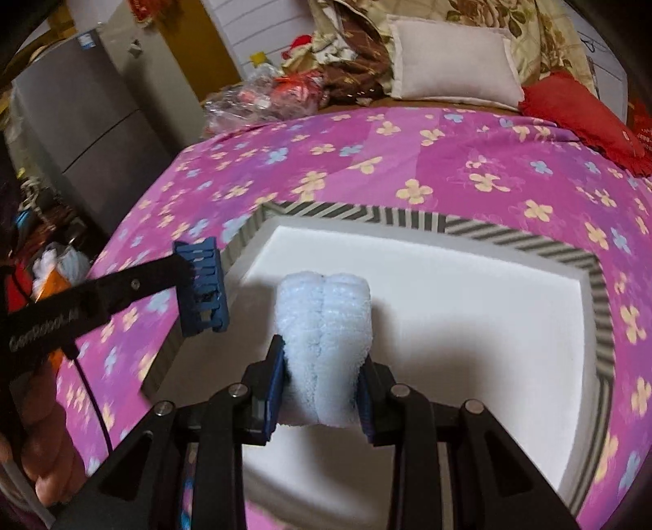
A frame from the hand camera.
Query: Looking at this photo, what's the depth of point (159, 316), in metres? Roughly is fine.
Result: Looks like 0.26 metres.
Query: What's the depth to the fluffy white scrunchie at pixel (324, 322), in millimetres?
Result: I'd estimate 107 millimetres.
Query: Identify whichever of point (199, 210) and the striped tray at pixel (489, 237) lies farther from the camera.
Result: Point (199, 210) sits farther back.
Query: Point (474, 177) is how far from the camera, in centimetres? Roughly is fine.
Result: The camera is 23 centimetres from point (474, 177).
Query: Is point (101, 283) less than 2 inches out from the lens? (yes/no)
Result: no
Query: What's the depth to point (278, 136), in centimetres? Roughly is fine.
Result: It's roughly 49 centimetres from the lens.
